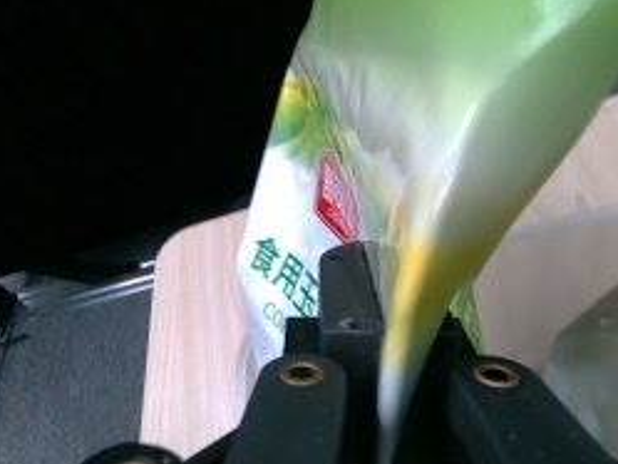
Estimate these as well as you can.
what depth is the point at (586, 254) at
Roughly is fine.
The camera is 18 cm from the point at (586, 254).

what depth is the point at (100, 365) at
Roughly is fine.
The camera is 113 cm from the point at (100, 365).

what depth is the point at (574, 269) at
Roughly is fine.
The camera is 19 cm from the point at (574, 269).

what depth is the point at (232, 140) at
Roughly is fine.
The camera is 92 cm from the point at (232, 140).

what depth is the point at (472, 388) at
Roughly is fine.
The camera is 7 cm from the point at (472, 388).

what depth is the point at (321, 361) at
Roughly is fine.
The camera is 7 cm from the point at (321, 361).

